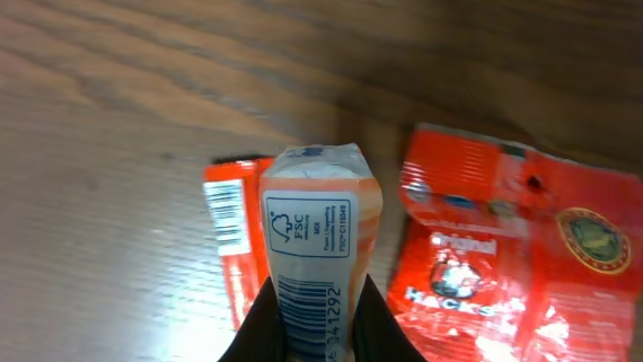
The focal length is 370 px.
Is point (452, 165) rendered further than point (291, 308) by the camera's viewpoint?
Yes

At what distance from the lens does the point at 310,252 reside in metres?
0.071

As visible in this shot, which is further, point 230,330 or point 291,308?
point 230,330

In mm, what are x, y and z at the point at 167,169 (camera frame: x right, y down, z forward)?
(-72, -5, 168)

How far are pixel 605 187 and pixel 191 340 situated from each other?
0.658ft

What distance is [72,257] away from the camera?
17.1 centimetres

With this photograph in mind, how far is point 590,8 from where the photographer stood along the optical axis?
16.7 cm

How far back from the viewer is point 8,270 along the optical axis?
0.171m

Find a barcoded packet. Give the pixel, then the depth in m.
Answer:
(314,253), 0.071 m

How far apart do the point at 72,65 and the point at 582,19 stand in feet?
0.773

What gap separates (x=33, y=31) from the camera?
0.532 ft

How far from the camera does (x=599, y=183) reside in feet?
0.533

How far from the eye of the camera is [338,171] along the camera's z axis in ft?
0.235

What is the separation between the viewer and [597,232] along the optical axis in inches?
5.90

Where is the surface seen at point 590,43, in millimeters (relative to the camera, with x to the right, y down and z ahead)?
(123, -63, 168)

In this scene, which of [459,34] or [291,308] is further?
[459,34]

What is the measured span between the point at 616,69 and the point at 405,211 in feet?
0.382
